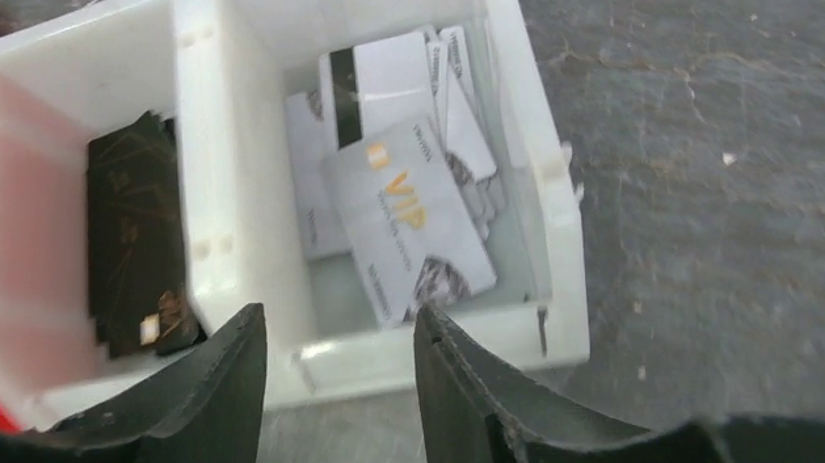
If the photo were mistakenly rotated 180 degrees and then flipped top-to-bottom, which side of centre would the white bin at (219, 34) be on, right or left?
right
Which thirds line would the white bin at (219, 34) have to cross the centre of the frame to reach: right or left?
right
